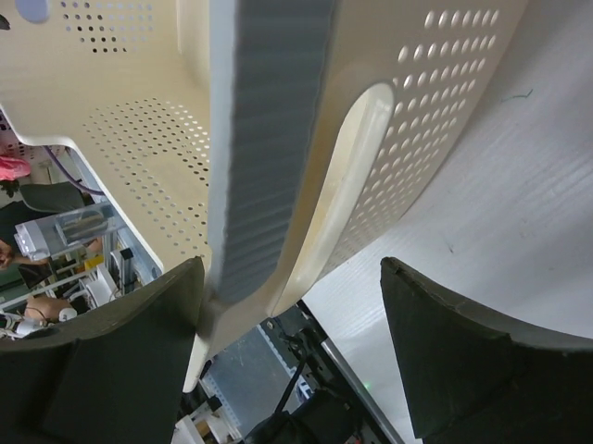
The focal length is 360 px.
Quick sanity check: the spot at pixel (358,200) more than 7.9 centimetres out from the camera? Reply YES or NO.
YES
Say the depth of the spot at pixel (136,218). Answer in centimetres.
It's 29.2 centimetres away.
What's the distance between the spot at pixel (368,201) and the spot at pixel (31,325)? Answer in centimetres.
The distance is about 102.6 centimetres.
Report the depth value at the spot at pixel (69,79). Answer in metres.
Around 0.360 metres.
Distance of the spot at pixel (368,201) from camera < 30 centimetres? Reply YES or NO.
YES
